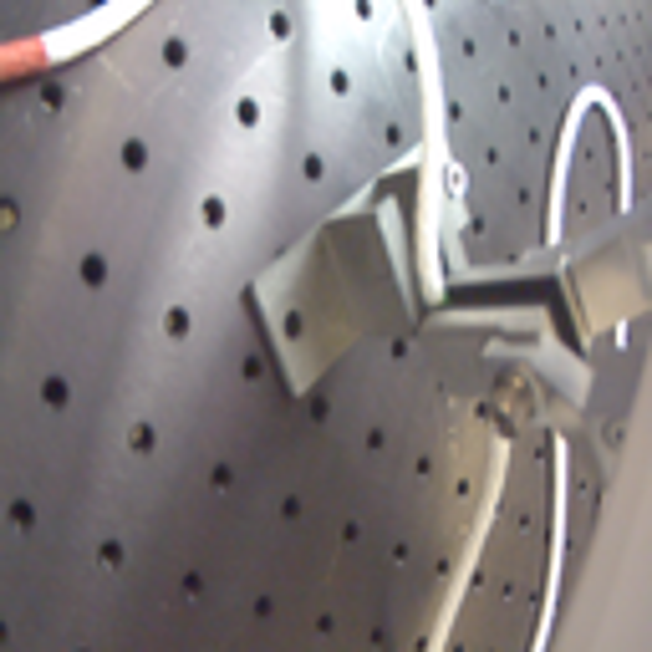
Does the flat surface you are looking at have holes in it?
Yes, it has rows of small round holes.
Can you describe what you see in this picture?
I see a blurry view of a dark metal surface dotted with holes, with a grey angled metal bracket on it and several white cables running around it.
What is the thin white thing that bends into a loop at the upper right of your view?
It looks like a white cable.
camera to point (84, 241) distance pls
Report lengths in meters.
about 0.123 m
